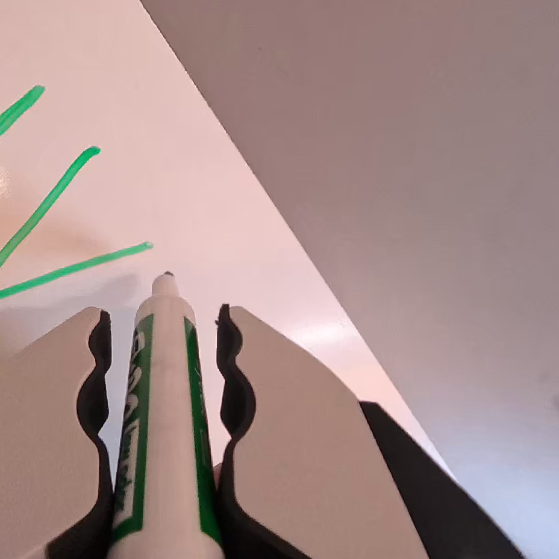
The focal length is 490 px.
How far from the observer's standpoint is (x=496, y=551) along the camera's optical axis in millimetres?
71

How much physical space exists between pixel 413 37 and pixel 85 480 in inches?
8.35

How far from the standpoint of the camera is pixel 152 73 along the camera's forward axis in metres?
0.177

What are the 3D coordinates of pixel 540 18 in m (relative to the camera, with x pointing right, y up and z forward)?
(0.099, 0.103, 0.248)

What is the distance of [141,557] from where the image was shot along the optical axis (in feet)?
0.193

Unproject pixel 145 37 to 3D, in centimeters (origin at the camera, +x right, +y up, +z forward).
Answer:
(-5.0, 8.4, 17.7)

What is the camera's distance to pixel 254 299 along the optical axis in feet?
0.609

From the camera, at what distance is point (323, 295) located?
0.648 feet

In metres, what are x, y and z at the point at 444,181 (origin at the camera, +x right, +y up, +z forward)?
(0.061, 0.036, 0.224)

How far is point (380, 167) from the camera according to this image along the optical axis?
21.2 cm

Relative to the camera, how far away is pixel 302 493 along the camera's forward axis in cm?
7.4

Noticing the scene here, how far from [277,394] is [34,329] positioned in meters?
0.101

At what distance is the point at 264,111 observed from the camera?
0.637 ft

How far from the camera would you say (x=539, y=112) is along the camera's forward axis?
0.245 meters
